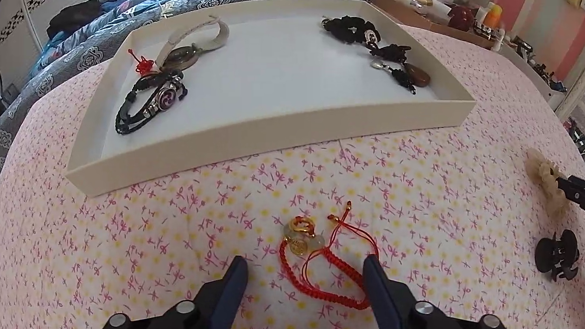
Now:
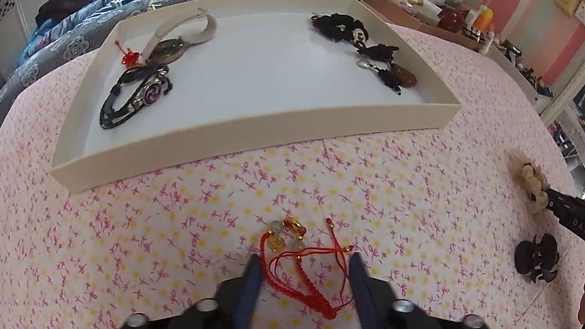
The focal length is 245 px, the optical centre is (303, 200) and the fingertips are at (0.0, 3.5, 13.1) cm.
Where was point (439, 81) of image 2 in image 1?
[452, 78]
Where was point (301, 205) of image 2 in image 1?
[319, 205]
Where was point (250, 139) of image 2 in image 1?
[265, 141]
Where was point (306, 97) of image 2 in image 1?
[321, 98]
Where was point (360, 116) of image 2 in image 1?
[375, 115]
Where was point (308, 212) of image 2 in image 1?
[326, 212]
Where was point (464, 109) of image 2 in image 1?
[479, 106]
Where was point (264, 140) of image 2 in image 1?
[280, 141]
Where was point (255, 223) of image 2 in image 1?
[272, 224]
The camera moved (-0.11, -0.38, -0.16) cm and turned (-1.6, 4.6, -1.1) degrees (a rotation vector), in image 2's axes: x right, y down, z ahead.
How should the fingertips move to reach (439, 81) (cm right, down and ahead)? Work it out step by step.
Match in image 1: (452, 78)
Lens distortion: too large to triangulate
Depth ≈ 18.9 cm
Right of the camera ≈ 13.1 cm
Down from the camera ≈ -11.5 cm
From the fingertips = (right, down, depth) - fingertips = (13.1, -11.5, 18.9) - (0.0, 3.5, 13.1) = (13.1, -15.0, 5.8) cm
Would closing now pinch that exact spot? no
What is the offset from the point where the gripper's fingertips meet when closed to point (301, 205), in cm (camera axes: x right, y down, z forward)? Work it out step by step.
Match in image 1: (319, 205)
Lens distortion: small
With the camera's turn undone = (319, 205) rotated by (1.6, -4.6, 1.1) degrees = (299, 198)
Parallax in y = 198 - 205 = -7 px, too small to triangulate
Depth ≈ 14.7 cm
Right of the camera = (x - centre x) * depth / focal length = (301 - 303) * 14.7 / 245 = -0.1 cm
Down from the camera = (y - centre y) * depth / focal length = (205 - 200) * 14.7 / 245 = 0.3 cm
From the fingertips = (right, down, depth) - fingertips = (-0.1, 0.3, 14.7) - (0.0, 3.5, 13.1) = (-0.1, -3.2, 1.6) cm
Would closing now pinch that exact spot? no
